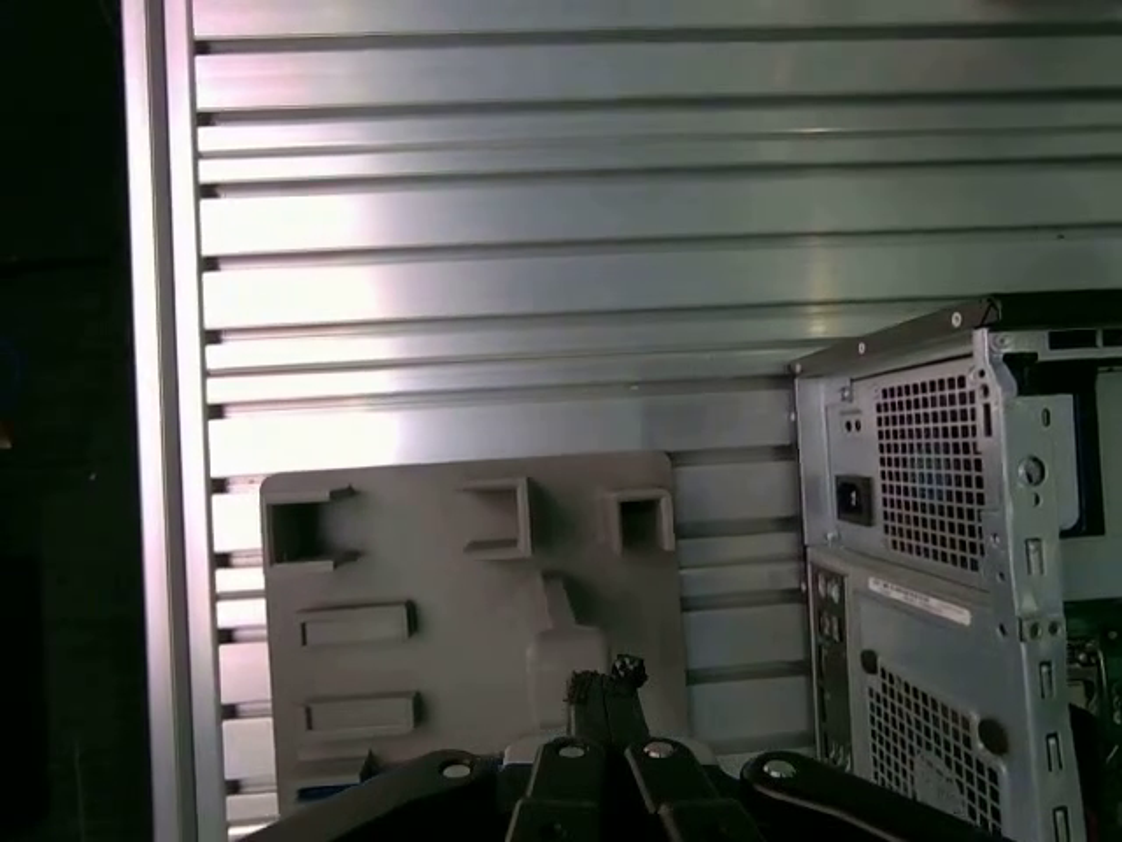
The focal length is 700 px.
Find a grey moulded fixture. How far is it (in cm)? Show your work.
Pixel: (463, 607)
Endpoints: (268, 645), (681, 617)
Apparent size = sqrt((681 - 268)^2 + (645 - 617)^2) = 414 px
True size: about 21.7 cm
Distance from the camera = focal length * true size / apparent size = 700 * 21.7 / 414 = 36.7 cm
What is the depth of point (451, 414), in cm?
37.4
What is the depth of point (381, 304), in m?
0.374
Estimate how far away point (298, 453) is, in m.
0.370
